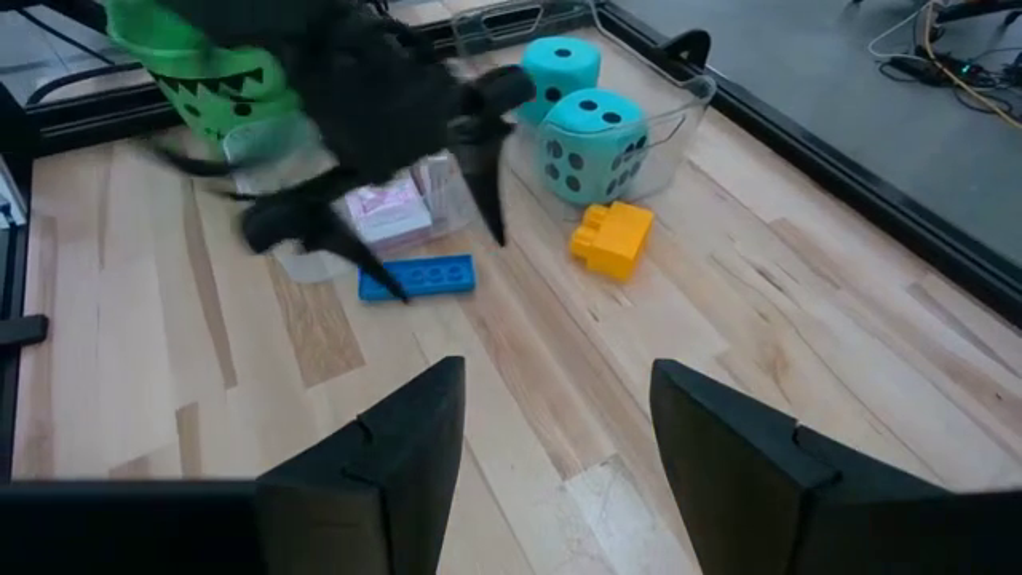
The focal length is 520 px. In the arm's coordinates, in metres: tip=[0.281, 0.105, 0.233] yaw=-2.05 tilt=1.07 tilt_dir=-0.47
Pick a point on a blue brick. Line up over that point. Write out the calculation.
Blue brick: pixel (417, 278)
Where the gripper would land: below the picture
Error right in the picture ≈ -0.091 m
Error up in the picture ≈ 0.237 m
Picture right, in the arm's axes = (cos(yaw), sin(yaw)) = (cos(-2.05), sin(-2.05)) = (-0.461, -0.887)
Picture up, in the arm's axes = (-sin(yaw), cos(yaw)) = (0.887, -0.461)
Move = error right × picture right + error up × picture up = -0.091 × (-0.461, -0.887) + 0.237 × (0.887, -0.461) = (0.252, -0.029) m
Goal = tip + move = (0.281, 0.105) + (0.252, -0.029) = (0.533, 0.076) m
Distance to move = √(0.252² + (-0.029)²) = 0.254 m
Lined up before moving (within 0.02 m)? 0.254 ≥ 0.02, so no
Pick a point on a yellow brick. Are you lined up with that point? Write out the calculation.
Yellow brick: pixel (615, 237)
Where the gripper would land: below the picture
Error right in the picture ≈ 0.078 m
Error up in the picture ≈ 0.274 m
Picture right, in the arm's axes = (cos(yaw), sin(yaw)) = (cos(-2.05), sin(-2.05)) = (-0.461, -0.887)
Picture up, in the arm's axes = (-sin(yaw), cos(yaw)) = (0.887, -0.461)
Move = error right × picture right + error up × picture up = 0.078 × (-0.461, -0.887) + 0.274 × (0.887, -0.461) = (0.207, -0.196) m
Goal = tip + move = (0.281, 0.105) + (0.207, -0.196) = (0.488, -0.091) m
Distance to move = √(0.207² + (-0.196)²) = 0.285 m
Lined up (within 0.02 m)? 0.285 ≥ 0.02, so no
